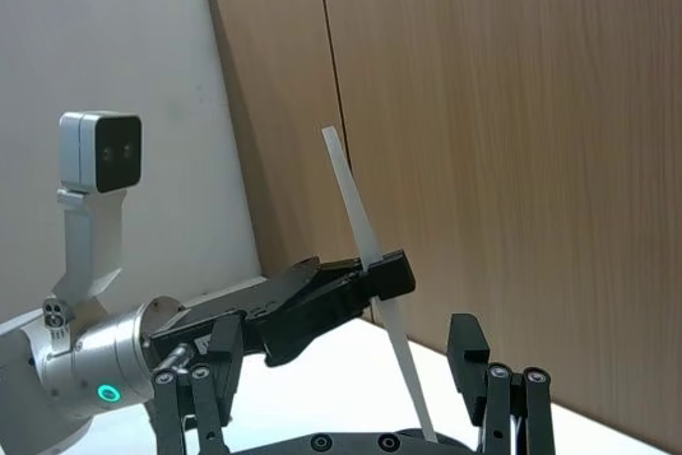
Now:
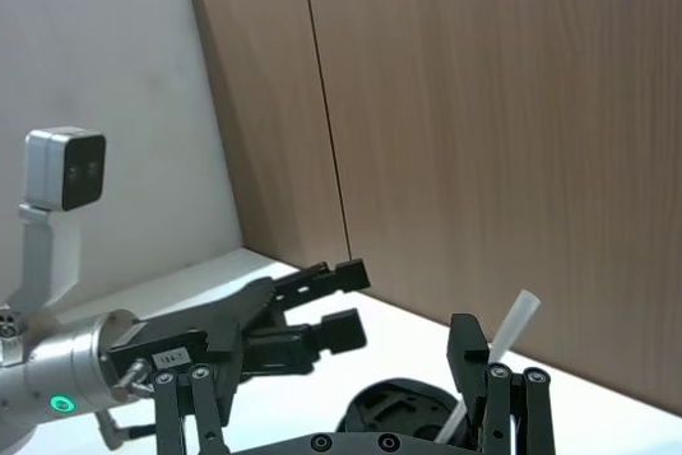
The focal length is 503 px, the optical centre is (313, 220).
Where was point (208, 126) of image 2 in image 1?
[227, 149]
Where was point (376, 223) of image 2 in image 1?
hidden
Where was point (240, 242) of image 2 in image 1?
[257, 265]
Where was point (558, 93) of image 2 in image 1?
[583, 121]
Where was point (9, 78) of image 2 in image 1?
[34, 102]
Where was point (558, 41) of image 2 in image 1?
[583, 68]
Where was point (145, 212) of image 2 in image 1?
[164, 234]
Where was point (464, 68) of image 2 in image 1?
[485, 94]
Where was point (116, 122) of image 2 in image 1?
hidden
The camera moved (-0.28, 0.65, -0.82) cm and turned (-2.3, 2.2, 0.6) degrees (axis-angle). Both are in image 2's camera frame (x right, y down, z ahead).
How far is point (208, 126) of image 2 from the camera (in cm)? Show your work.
Same point in image 1: (227, 149)
Lens distortion: small
Corrected for the turn = (227, 149) rotated by (2.3, -2.2, -0.6) degrees = (205, 129)
Parallax in x = 205 - 208 = -3 px, too small to triangulate
Depth: about 99.1 cm
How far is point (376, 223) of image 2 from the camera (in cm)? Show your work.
Same point in image 1: hidden, so can't triangulate
Depth: about 66.6 cm
